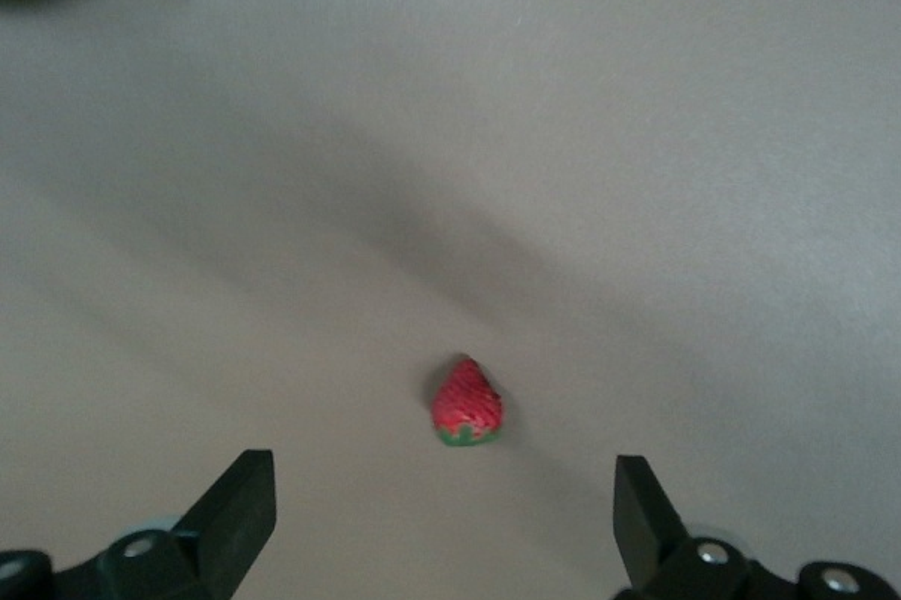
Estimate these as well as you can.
How much reach is still needed along the approach axis to get level with the red strawberry in inches? 3.0
